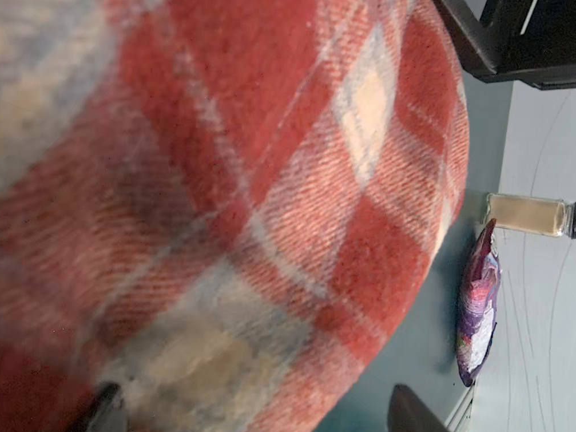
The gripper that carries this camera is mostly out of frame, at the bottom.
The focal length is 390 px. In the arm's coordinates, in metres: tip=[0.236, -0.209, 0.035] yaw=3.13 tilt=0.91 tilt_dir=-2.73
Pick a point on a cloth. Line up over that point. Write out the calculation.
Cloth: pixel (223, 187)
Where the gripper would land: (197, 385)
Error right in the image ~ -0.001 m
Error up in the image ~ 0.052 m
Image right, in the arm's axes = (cos(yaw), sin(yaw)) = (cos(3.13), sin(3.13)) = (-1.000, 0.012)
Image up, in the arm's axes = (-sin(yaw), cos(yaw)) = (-0.012, -1.000)
Move = error right * image right + error up * image up = -0.001 * (-1.000, 0.012) + 0.052 * (-0.012, -1.000) = (0.000, -0.052) m
New position = tip + move = (0.236, -0.209) + (0.000, -0.052) = (0.236, -0.261) m
Length of the move = sqrt(0.000**2 + (-0.052)**2) = 0.052 m
Lined up already (within 0.02 m)? 0.052 >= 0.02, so no
